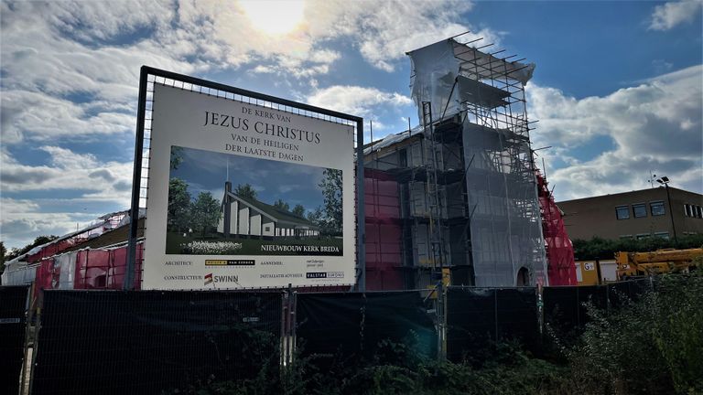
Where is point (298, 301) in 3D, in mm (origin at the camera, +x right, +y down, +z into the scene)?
(-790, 1559, 6988)

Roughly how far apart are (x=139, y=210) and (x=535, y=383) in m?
8.58

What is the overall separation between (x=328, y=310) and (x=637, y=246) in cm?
4247

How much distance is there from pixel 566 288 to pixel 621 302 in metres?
1.18

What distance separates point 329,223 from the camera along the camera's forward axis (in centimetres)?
1305

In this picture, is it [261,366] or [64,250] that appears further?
[64,250]

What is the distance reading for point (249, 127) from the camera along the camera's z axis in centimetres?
1187

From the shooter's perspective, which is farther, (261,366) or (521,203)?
(521,203)

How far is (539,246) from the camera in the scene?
71.4 feet

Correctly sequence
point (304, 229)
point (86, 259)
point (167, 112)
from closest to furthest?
point (167, 112)
point (304, 229)
point (86, 259)

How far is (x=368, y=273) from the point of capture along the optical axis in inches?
789

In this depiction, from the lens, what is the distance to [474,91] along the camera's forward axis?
2231cm

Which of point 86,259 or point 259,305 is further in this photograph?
point 86,259

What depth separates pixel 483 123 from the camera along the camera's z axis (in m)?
22.0

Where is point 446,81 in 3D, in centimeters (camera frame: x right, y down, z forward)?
(457, -559, 2247)

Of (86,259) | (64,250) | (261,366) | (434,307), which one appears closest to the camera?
(261,366)

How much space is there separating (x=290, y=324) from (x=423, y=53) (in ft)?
64.0

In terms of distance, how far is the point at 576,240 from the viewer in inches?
1820

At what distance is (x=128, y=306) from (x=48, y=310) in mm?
847

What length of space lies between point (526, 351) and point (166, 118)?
30.3 ft

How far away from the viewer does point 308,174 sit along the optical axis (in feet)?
42.1

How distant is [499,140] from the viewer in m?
21.8

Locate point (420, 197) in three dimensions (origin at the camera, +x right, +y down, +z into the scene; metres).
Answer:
(3.20, 0.02, 21.58)
